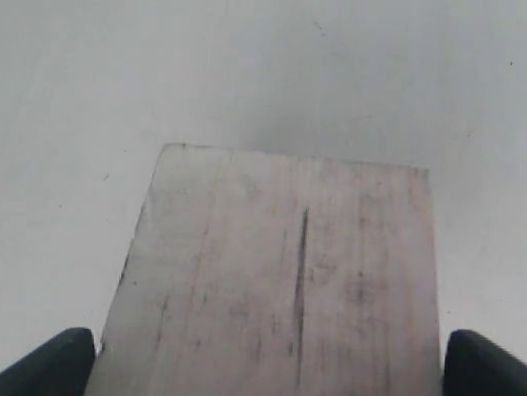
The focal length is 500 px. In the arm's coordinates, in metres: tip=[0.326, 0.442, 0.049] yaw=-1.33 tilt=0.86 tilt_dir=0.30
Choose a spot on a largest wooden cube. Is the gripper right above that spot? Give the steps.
Largest wooden cube: pixel (281, 296)
Spot straight below the gripper: (267, 358)
Offset right in the picture ≈ 0.003 m
Offset up in the picture ≈ 0.014 m
Picture right, in the arm's axes = (cos(yaw), sin(yaw)) = (cos(-1.33), sin(-1.33)) = (0.238, -0.971)
Picture up, in the arm's axes = (-sin(yaw), cos(yaw)) = (0.971, 0.238)
Move = offset right * picture right + offset up * picture up = 0.003 * (0.238, -0.971) + 0.014 * (0.971, 0.238) = (0.014, 0.000) m
Target = tip + move = (0.326, 0.442) + (0.014, 0.000) = (0.340, 0.442) m
Distance to move = sqrt(0.014^2 + 0.000^2) = 0.014 m
Lined up (within 0.02 m)? 0.014 < 0.02, so yes
